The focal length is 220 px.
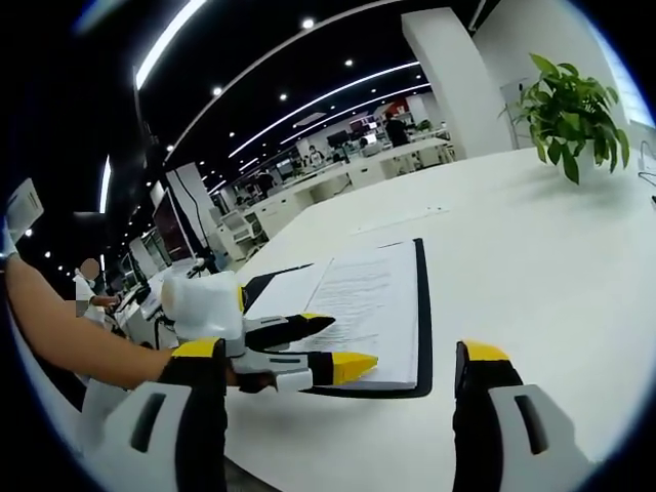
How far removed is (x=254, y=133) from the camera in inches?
187.54

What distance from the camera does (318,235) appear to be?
71.4 centimetres

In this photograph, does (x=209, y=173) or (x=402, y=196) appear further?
(x=209, y=173)

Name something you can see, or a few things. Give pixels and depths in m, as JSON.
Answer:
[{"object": "folder", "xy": [418, 318], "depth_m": 0.248}]

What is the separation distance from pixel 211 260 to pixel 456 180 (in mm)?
916

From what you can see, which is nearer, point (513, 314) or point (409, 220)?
point (513, 314)

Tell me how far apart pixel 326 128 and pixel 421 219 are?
601.8cm

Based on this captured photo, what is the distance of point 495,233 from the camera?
0.319 m

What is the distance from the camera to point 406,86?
481.8cm

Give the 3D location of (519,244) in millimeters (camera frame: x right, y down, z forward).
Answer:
(301, -12, 263)

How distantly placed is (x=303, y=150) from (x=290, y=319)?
5978mm

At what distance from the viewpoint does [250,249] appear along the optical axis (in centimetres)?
345.1

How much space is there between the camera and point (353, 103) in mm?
5258

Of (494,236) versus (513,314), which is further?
(494,236)

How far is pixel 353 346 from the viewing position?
0.800 ft

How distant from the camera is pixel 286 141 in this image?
546.8 cm

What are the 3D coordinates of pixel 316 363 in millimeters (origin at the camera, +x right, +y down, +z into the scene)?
(-18, 99, 174)

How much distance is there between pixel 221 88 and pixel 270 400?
11.134 feet
